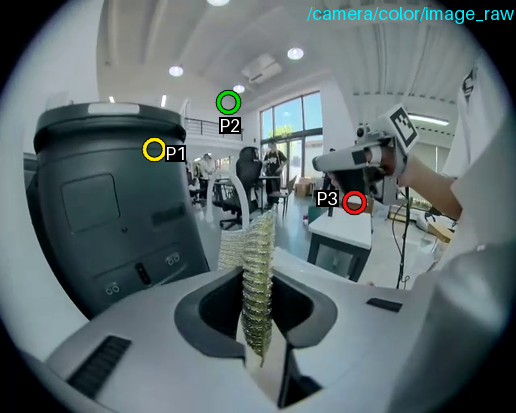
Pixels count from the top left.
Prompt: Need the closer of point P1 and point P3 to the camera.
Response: That's point P1.

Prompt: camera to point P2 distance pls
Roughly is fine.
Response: That's 4.7 meters.

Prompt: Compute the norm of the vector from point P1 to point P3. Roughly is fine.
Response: About 2.0 meters apart.

